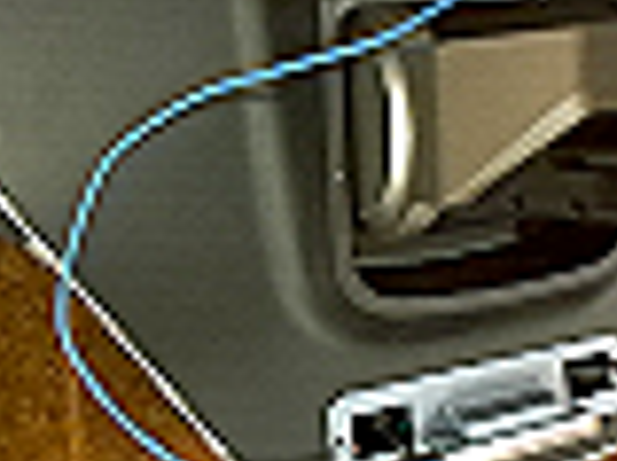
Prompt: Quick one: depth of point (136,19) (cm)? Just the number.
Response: 37.1

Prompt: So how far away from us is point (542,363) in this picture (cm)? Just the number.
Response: 47.1

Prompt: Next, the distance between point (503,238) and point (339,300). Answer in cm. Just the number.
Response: 15.7

